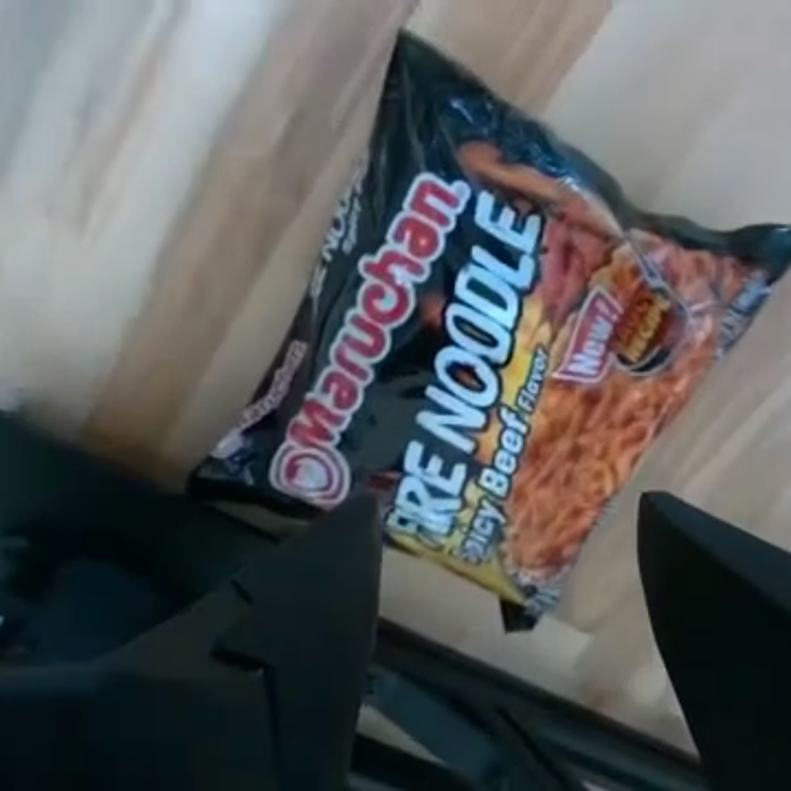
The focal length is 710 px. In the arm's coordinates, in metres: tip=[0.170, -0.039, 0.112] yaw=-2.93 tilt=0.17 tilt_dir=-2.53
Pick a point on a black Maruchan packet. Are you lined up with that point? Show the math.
Black Maruchan packet: at (521, 315)
Spot straight below the gripper: (439, 398)
Offset right in the picture ≈ 0.021 m
Offset up in the picture ≈ 0.020 m
Picture right, in the arm's axes = (cos(yaw), sin(yaw)) = (cos(-2.93), sin(-2.93)) = (-0.978, -0.210)
Picture up, in the arm's axes = (-sin(yaw), cos(yaw)) = (0.210, -0.978)
Move = offset right × picture right + offset up × picture up = 0.021 × (-0.978, -0.210) + 0.020 × (0.210, -0.978) = (-0.016, -0.024) m
New position = tip + move = (0.170, -0.039) + (-0.016, -0.024) = (0.154, -0.063) m
Length of the move = √((-0.016)² + (-0.024)²) = 0.029 m
Lined up (within 0.02 m)? 0.029 ≥ 0.02, so no
